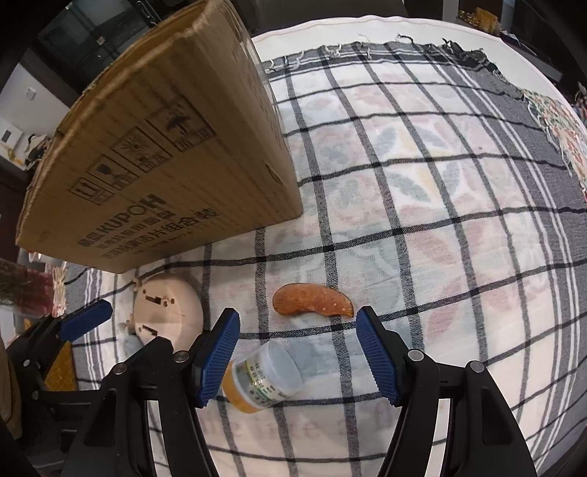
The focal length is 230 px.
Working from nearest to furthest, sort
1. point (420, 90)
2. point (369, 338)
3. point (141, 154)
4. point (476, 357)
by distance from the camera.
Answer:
point (141, 154) < point (369, 338) < point (476, 357) < point (420, 90)

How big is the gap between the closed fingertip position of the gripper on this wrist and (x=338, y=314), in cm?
3.1

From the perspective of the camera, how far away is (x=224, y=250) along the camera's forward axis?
0.184m

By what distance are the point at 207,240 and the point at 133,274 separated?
0.395 ft

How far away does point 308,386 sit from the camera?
14.2 centimetres

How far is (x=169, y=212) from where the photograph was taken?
4.70 inches

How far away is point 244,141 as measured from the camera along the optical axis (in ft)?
0.272

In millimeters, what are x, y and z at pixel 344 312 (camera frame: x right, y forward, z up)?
(31, 141, -39)

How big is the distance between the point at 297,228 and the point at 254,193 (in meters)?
0.058

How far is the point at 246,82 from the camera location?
0.238 feet

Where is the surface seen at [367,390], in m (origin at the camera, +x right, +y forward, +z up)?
(0.049, 0.132, -0.097)

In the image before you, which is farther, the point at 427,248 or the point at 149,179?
the point at 427,248

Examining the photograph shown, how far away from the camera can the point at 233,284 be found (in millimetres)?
174

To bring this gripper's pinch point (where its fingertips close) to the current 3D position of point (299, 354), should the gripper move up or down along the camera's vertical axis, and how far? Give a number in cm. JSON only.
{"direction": "down", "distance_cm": 3.6}

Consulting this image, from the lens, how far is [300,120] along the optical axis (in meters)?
0.203

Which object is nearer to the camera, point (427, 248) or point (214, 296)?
point (427, 248)

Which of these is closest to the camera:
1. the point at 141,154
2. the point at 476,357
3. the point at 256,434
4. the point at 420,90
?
the point at 141,154

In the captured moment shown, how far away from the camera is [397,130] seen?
0.176 m

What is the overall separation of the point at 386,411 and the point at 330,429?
0.142 ft

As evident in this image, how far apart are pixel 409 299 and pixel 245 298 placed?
12.1 centimetres

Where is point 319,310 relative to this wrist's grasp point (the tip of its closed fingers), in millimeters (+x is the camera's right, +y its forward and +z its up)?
(14, 17, -2)

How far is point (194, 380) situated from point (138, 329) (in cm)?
12.9

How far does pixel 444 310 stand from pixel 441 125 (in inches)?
6.97

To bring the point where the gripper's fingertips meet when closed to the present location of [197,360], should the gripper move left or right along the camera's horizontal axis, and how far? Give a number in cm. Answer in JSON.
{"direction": "left", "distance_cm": 3.8}

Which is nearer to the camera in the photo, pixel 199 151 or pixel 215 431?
pixel 199 151

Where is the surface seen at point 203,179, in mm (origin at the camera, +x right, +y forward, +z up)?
(-46, 100, 35)

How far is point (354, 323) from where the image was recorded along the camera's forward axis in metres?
0.147
